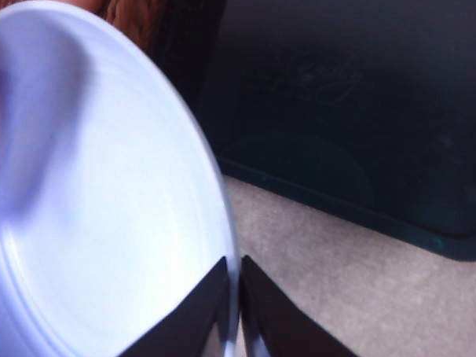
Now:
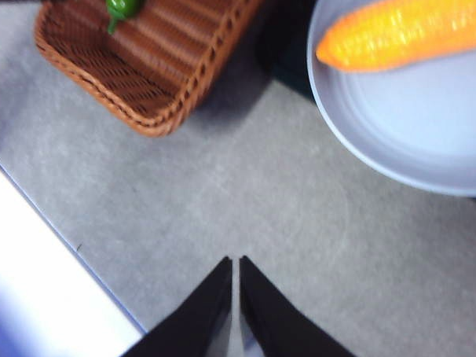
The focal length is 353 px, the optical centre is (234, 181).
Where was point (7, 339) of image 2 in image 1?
out of view
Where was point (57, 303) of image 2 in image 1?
out of view
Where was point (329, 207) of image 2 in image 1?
hidden
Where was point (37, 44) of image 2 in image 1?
out of view
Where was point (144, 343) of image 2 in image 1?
on the gripper
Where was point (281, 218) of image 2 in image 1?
hidden
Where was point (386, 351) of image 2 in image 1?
out of view
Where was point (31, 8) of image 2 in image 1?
out of view
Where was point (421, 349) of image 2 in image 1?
out of view
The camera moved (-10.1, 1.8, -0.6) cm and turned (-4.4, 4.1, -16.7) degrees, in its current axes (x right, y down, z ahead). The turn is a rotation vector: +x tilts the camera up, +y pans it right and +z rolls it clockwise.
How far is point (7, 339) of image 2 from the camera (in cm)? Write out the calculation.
Same point in image 1: out of view, so can't triangulate
Depth by eye ≈ 39.2 cm
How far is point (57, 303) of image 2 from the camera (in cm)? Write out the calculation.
Same point in image 1: out of view, so can't triangulate
Depth by eye ≈ 36.8 cm
